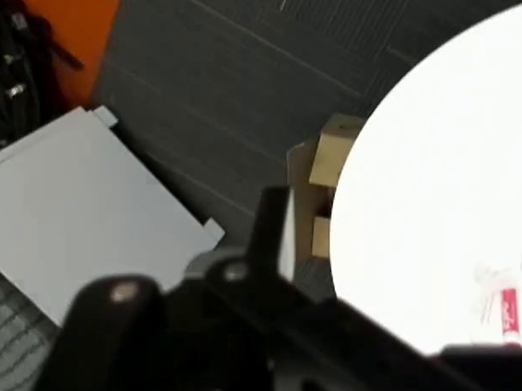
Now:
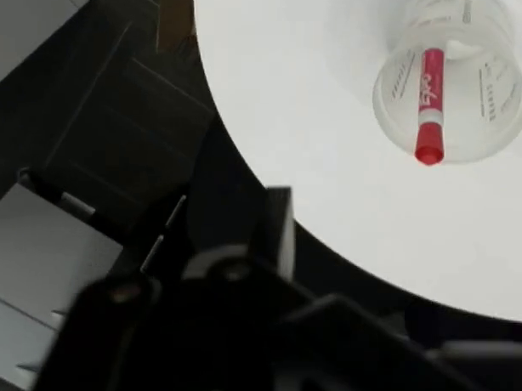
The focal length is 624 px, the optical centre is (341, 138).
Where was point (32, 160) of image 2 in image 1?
hidden
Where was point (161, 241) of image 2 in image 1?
out of view
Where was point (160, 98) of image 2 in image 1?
hidden
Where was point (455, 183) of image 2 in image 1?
out of view
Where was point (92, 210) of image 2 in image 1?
out of view
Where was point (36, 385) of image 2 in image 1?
on the gripper
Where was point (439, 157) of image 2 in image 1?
hidden
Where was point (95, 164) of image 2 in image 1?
hidden
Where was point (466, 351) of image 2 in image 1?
on the gripper
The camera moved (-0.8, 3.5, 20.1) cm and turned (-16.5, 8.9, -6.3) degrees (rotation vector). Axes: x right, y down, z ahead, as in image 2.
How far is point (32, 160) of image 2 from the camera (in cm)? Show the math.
Same point in image 1: hidden, so can't triangulate
Estimated depth ≈ 163.8 cm
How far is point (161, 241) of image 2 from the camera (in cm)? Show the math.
Same point in image 1: out of view, so can't triangulate
Estimated depth ≈ 142.5 cm
